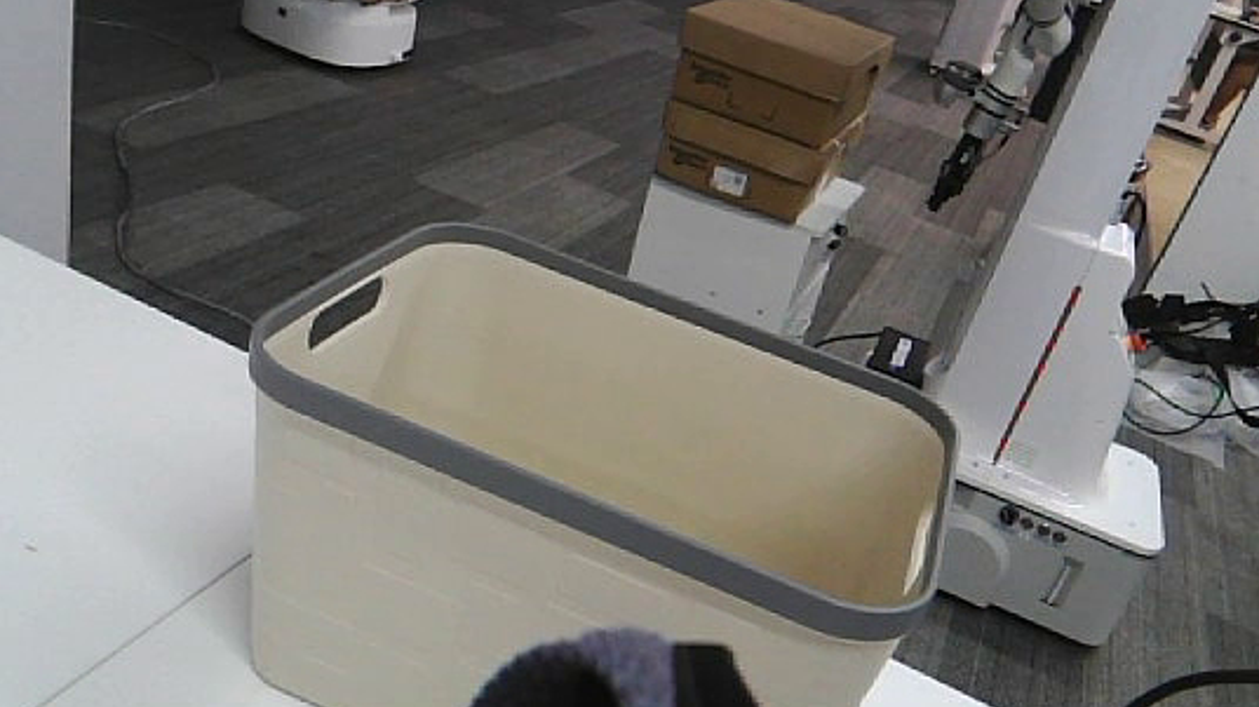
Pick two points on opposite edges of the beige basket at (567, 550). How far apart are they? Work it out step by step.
True size ≈ 35.9 cm
Edges: (254, 476), (946, 517)
Size in the image = sqrt((946 - 254)^2 + (517 - 476)^2) = 693 px
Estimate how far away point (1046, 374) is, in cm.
216.6
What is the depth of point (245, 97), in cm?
363.7
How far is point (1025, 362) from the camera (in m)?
2.16
